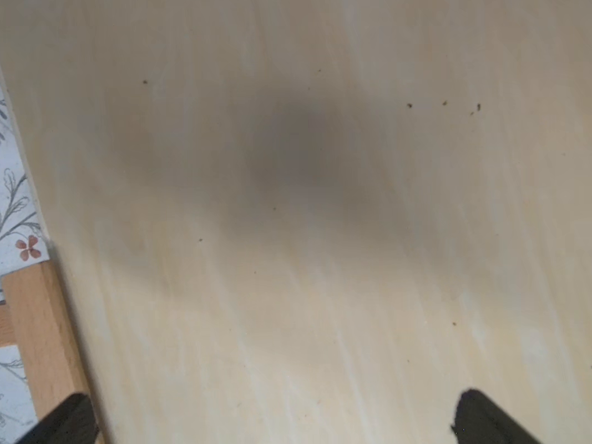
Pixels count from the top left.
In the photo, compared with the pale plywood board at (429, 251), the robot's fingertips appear lower.
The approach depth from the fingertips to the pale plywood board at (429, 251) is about 6.5 centimeters.
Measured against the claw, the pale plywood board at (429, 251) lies right.
